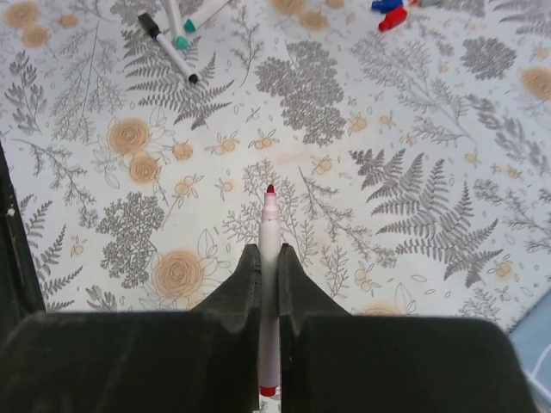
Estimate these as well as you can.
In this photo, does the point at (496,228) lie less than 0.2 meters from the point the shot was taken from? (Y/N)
N
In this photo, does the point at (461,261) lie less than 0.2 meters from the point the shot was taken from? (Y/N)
N
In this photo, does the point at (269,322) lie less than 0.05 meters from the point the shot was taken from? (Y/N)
N
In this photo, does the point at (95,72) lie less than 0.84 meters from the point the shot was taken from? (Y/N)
Y
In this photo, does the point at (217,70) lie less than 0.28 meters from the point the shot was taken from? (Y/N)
N
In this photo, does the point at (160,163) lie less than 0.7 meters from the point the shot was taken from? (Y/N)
Y
